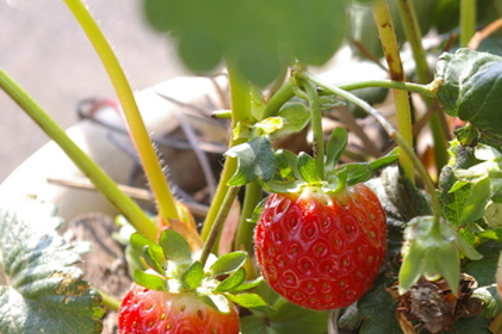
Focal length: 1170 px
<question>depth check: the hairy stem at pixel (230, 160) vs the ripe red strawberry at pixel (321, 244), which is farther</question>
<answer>the hairy stem</answer>
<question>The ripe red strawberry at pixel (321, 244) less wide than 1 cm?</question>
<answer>no</answer>
